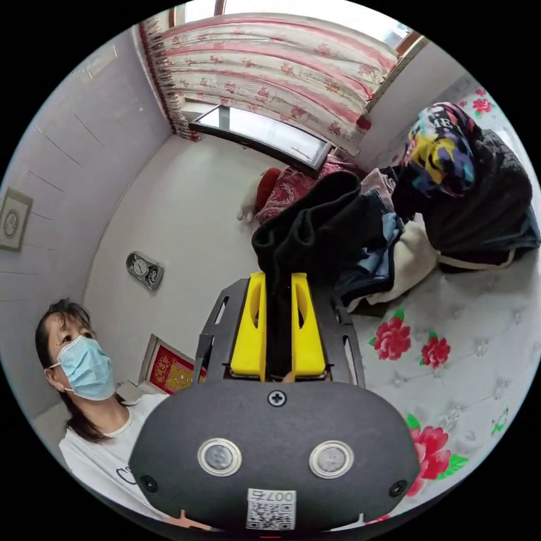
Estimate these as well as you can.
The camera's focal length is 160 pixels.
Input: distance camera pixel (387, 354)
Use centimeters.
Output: 43.8
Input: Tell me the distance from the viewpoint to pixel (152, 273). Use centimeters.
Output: 159.6
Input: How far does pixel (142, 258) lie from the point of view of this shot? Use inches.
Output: 63.0
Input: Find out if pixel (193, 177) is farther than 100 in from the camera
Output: no
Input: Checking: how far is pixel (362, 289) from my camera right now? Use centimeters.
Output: 56.3
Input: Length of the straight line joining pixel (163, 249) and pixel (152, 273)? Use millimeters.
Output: 314
